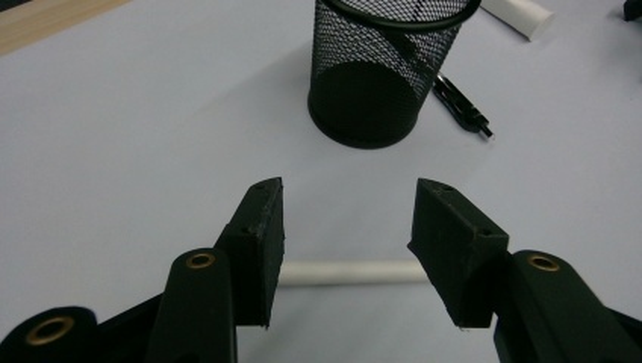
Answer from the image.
Seen from the camera, the white stick at pixel (352, 273) lies at a depth of 7.0 inches.
Seen from the camera, the surface at (182, 144) lies at a depth of 8.9 inches.
Seen from the camera, the surface at (567, 50) lies at a depth of 11.9 inches.
